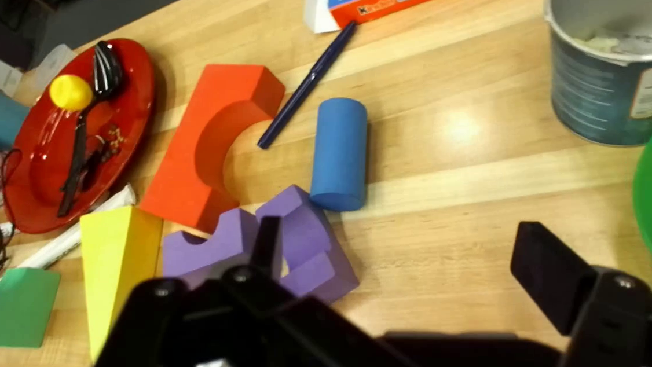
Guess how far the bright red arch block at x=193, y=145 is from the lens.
14.7 inches
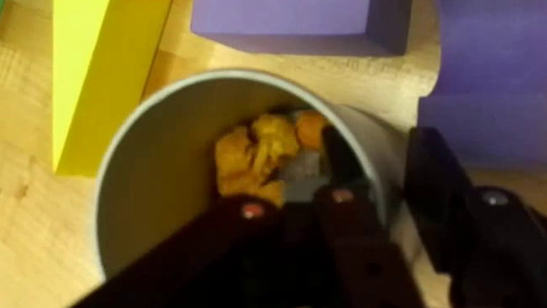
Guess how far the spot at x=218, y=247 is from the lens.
4.2 inches
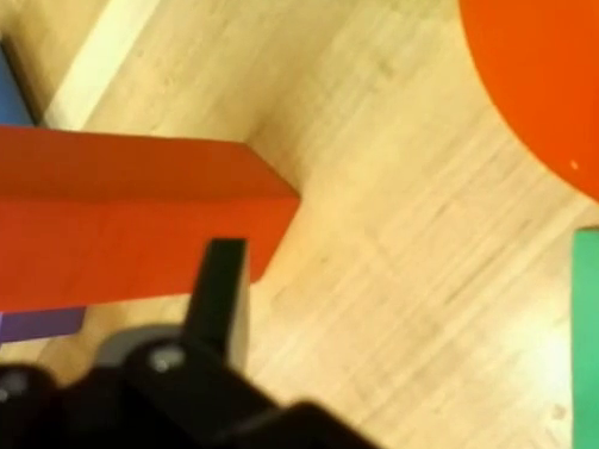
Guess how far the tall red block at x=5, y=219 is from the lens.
8.2 inches
